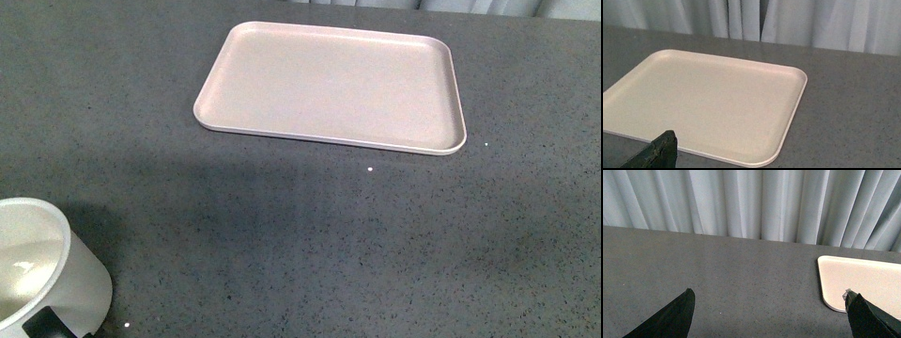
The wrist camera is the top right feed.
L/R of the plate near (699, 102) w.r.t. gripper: Left
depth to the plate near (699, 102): 50.8 cm
